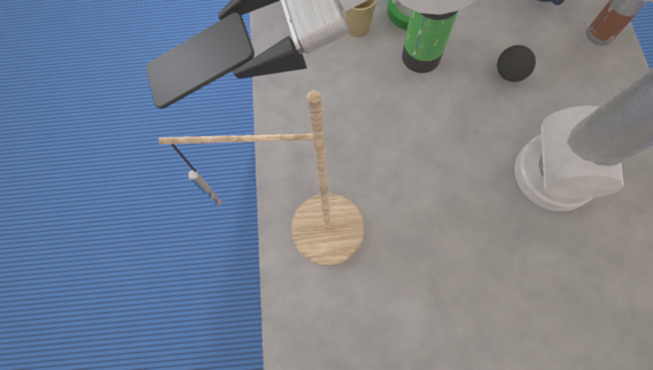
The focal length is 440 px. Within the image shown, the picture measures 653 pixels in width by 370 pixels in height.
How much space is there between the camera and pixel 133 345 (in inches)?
51.59

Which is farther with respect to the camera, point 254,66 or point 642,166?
point 642,166

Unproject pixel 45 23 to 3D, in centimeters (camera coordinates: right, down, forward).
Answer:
(-110.2, -63.1, 171.6)

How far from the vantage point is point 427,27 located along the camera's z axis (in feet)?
2.392

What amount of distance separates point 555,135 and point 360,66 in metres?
0.374

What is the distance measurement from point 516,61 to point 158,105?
610mm

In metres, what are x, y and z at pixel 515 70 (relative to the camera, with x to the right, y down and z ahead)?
(0.340, -0.206, 0.788)

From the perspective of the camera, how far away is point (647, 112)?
1.688 feet

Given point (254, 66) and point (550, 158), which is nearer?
point (254, 66)

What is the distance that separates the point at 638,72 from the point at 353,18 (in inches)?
21.81

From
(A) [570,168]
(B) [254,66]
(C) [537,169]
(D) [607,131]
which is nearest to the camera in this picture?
(B) [254,66]

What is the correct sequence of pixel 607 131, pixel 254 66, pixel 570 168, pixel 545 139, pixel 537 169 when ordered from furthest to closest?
pixel 537 169
pixel 545 139
pixel 570 168
pixel 607 131
pixel 254 66

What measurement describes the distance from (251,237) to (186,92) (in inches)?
36.43

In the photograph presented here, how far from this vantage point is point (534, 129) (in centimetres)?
80.4

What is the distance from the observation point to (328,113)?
827 mm

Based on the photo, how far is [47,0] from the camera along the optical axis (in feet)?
5.754

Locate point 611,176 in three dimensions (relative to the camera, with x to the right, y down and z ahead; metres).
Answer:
(0.404, -0.011, 0.622)

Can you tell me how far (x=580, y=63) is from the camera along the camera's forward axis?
84.8 centimetres

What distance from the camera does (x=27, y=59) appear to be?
5.453 ft

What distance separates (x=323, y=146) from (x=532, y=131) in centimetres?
54.3

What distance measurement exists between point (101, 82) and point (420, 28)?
132.9cm

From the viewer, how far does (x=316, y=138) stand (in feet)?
1.309
